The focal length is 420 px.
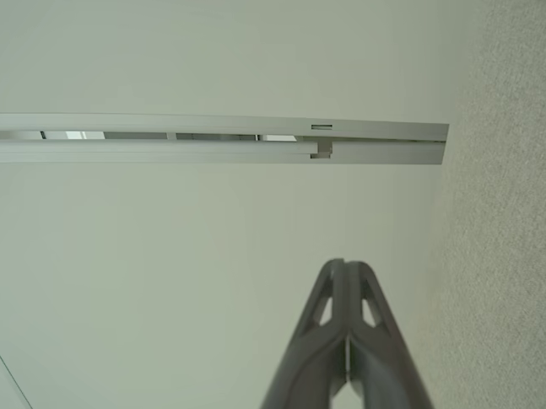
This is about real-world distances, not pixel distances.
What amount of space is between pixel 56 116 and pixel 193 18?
0.647ft

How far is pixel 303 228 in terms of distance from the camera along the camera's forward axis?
0.579m

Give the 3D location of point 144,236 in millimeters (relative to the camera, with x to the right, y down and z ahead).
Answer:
(-160, 42, 555)

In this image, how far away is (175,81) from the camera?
47.8 cm

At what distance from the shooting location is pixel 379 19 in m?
0.472

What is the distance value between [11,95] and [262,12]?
29.8 centimetres

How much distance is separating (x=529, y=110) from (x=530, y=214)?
6.1cm

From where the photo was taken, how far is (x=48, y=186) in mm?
570

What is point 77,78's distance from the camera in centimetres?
49.3

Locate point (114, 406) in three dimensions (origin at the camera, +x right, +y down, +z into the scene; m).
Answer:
(-0.280, 0.361, 0.757)

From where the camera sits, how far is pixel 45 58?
0.488 meters

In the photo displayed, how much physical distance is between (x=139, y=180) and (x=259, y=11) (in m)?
0.241

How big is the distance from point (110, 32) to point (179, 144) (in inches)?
5.12

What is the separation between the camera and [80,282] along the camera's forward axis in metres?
0.642

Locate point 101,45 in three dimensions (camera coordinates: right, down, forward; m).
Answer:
(-0.174, -0.164, 0.470)

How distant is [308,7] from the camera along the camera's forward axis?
0.469 meters

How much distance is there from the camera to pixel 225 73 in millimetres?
489
